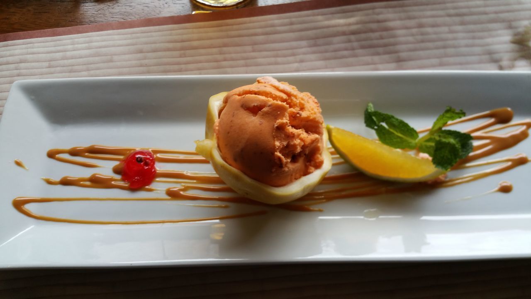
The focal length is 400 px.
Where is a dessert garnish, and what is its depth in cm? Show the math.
Location: (381, 158)
Edges: (330, 140), (436, 177)
Size in the image = √((436 − 330)² + (177 − 140)²) = 112 px
Real size ≈ 5.8 cm
Depth = focal length × real size ÷ size in the image = 400 × 5.8 ÷ 112 = 20.7 cm
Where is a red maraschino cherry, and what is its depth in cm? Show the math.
Location: (139, 168)
Edges: (132, 188), (145, 149)
Size in the image = √((145 − 132)² + (188 − 149)²) = 41 px
Real size ≈ 2.1 cm
Depth = focal length × real size ÷ size in the image = 400 × 2.1 ÷ 41 = 20.5 cm
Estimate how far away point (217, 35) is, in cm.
26.8
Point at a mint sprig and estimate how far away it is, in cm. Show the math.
Location: (429, 142)
Edges: (365, 121), (471, 148)
Size in the image = √((471 − 365)² + (148 − 121)²) = 109 px
Real size ≈ 5.7 cm
Depth = focal length × real size ÷ size in the image = 400 × 5.7 ÷ 109 = 20.9 cm
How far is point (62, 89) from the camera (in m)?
0.220
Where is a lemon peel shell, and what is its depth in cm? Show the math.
Location: (248, 182)
Edges: (196, 141), (308, 192)
Size in the image = √((308 − 196)² + (192 − 141)²) = 123 px
Real size ≈ 5.6 cm
Depth = focal length × real size ÷ size in the image = 400 × 5.6 ÷ 123 = 18.2 cm
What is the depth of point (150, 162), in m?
0.210
